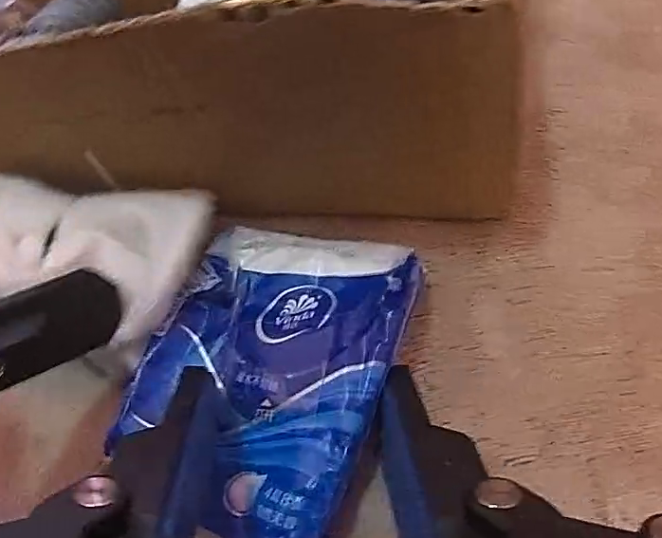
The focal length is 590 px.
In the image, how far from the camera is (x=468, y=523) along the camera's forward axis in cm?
7.7

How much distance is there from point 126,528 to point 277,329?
0.059 m

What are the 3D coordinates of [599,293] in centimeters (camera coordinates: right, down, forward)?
(6.3, 0.6, 12.8)

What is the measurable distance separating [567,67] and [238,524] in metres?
0.161

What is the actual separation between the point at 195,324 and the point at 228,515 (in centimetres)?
4.4

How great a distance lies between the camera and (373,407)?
114mm

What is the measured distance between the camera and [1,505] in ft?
0.431

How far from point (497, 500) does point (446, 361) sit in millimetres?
53

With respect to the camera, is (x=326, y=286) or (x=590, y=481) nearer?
(x=590, y=481)

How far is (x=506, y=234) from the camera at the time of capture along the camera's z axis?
5.62 inches

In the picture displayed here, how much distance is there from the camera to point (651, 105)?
0.505 feet

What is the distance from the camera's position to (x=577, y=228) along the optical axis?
0.139 m

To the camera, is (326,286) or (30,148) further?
(30,148)

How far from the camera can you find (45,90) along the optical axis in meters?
0.125

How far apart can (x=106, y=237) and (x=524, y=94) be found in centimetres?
12.7

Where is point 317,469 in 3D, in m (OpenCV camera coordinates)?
(-0.002, 0.038, 0.106)

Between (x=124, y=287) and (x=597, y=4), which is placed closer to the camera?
(x=124, y=287)

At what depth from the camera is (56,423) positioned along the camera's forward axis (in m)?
0.142

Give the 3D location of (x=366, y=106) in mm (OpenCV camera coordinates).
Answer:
(8, -33, 118)

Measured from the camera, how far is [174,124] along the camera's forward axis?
13.1 centimetres

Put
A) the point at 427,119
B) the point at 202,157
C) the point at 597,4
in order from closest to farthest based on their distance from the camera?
the point at 427,119, the point at 202,157, the point at 597,4

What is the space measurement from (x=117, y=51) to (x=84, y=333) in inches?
2.43

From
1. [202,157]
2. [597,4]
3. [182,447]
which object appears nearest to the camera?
[182,447]
